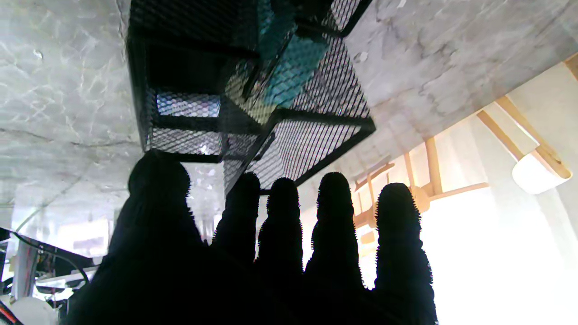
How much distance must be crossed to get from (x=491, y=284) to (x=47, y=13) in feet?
1.662

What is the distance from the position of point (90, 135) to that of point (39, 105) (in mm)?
52

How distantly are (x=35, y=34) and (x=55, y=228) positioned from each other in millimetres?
494

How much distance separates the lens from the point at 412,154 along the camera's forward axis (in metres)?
0.479

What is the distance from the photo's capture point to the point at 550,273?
270mm

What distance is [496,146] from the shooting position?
347 millimetres

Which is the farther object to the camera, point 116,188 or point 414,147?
point 414,147

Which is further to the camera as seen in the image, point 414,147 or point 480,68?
point 414,147

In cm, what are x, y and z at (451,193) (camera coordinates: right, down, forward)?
(27.0, 4.4, 39.2)

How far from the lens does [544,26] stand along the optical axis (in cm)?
22.7

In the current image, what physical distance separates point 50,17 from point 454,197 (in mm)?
491

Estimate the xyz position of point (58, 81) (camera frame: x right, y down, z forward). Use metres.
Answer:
(-0.161, -0.061, 0.175)

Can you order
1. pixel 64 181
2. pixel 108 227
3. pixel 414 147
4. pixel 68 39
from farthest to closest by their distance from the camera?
1. pixel 108 227
2. pixel 414 147
3. pixel 64 181
4. pixel 68 39

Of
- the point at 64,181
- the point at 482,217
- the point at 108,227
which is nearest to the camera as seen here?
the point at 64,181

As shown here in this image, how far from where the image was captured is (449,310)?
14.29 inches

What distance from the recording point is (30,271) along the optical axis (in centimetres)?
158.2

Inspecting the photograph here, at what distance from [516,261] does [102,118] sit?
1.596ft

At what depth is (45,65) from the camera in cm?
16.1

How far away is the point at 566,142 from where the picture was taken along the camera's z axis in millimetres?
277

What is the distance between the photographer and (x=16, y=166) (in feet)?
0.850

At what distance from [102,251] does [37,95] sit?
77.0 cm

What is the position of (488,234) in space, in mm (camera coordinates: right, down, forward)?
(281, 94, 334)

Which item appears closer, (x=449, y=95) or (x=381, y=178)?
(x=449, y=95)
